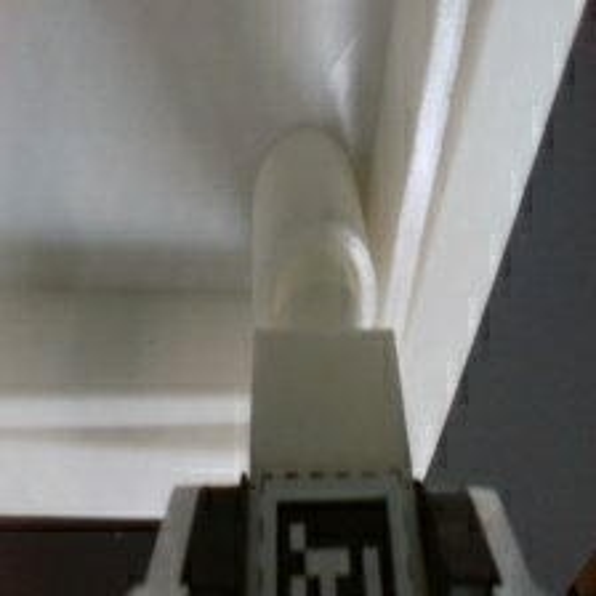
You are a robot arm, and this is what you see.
Pixel column 376, row 192 appears at a camera distance of 12.2 cm.
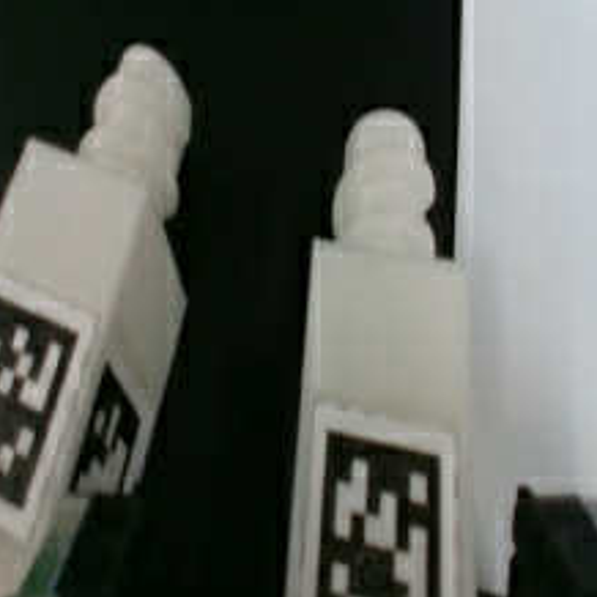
Pixel column 297, row 108 appears at a camera distance of 13.6 cm.
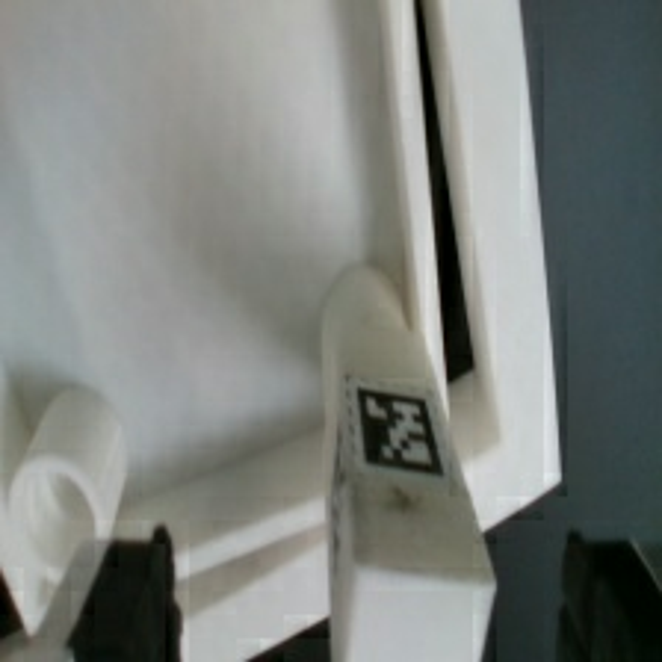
Pixel column 574, row 128 appears at a camera distance of 16.7 cm.
